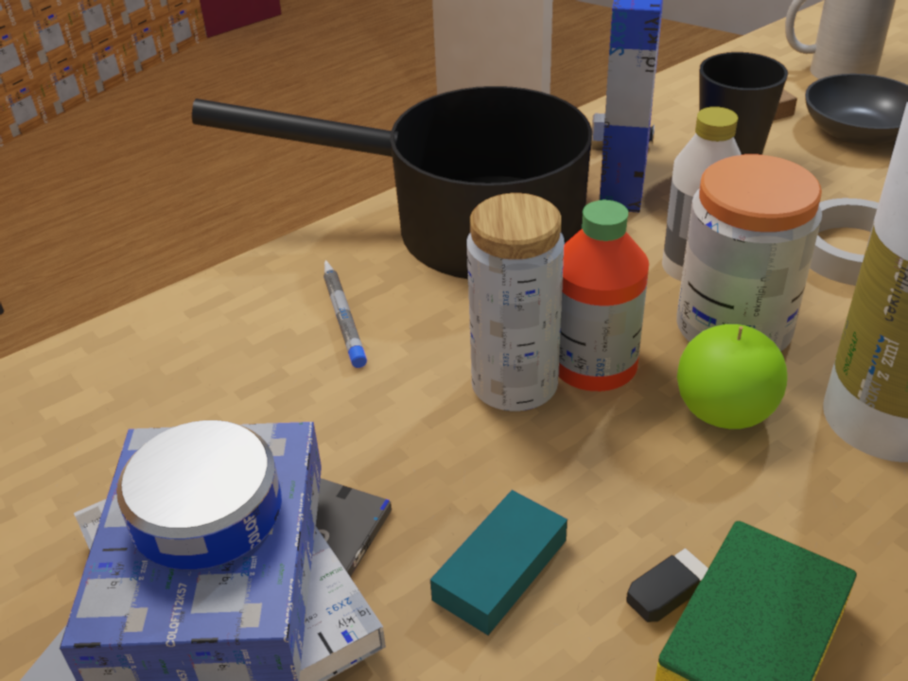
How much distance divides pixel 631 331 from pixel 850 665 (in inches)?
10.17

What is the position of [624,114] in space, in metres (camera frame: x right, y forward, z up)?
(0.145, 0.856, 0.192)

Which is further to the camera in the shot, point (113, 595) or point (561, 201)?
point (561, 201)

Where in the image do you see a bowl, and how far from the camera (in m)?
[858,107], 1.038 m

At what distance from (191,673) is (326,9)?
11.279 ft

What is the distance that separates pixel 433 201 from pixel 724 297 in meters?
0.24

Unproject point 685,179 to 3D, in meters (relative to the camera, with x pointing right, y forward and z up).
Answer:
(0.179, 0.779, 0.125)

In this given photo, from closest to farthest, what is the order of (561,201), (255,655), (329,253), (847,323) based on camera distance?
(255,655) < (847,323) < (561,201) < (329,253)

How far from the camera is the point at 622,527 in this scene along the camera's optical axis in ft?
2.11

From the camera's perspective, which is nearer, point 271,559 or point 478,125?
point 271,559

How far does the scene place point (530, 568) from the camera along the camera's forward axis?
0.60 meters

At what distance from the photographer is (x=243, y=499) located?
1.731 ft

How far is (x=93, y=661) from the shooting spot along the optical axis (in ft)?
1.68

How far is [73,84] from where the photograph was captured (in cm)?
309.9

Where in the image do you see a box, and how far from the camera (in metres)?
(200, 607), 0.519 metres

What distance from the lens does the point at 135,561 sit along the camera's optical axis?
543 millimetres

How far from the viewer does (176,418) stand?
0.73 m

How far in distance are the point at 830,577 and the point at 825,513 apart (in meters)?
0.09

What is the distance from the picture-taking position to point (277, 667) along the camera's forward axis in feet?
1.71
